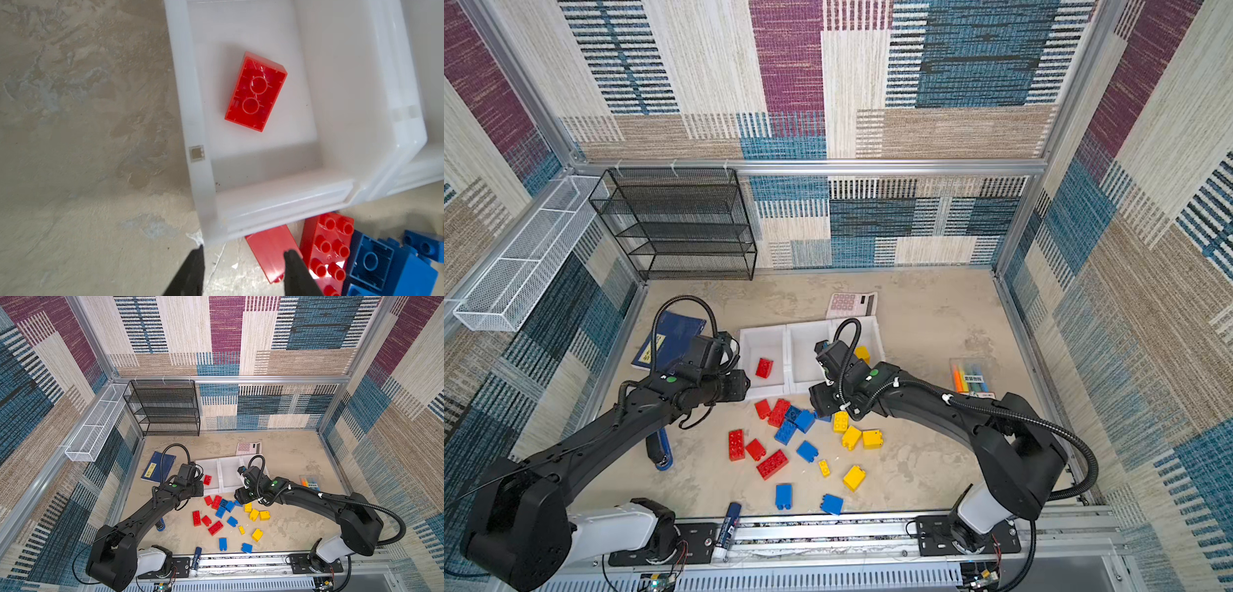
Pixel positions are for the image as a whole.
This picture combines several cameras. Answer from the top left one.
1. How far ahead of the fingertips, in the direction they point, is the containers at (283,199)? Measure in inches. Leave out the unit.
2.1
2. How far ahead of your fingertips is the smooth-sided red brick at (268,256), counting only the way the gripper faces? Measure in inches. Leave out the unit.
2.1
3. After going 1.4in forward, am I still short of the studded red brick at (328,254)?
Yes
4. lateral delta fingertips to the studded red brick at (328,254)
Measure in inches.
2.6 right
